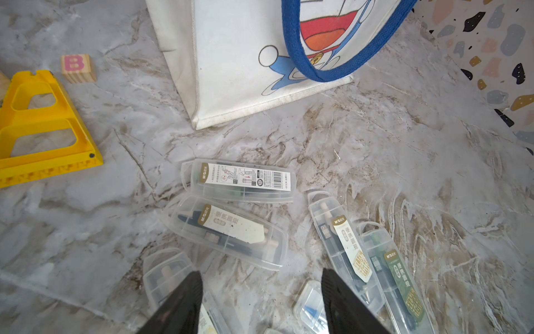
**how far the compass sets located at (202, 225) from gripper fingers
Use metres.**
0.135 metres

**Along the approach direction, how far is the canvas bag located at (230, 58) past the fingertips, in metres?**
0.167 metres

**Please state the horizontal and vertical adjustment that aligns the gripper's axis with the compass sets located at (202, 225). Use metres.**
0.069 metres left and 0.056 metres down

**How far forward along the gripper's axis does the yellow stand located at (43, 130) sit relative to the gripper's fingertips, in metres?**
0.146 metres

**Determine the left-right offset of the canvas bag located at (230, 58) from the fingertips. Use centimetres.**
3.5 centimetres left

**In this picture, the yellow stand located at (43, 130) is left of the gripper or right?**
Left

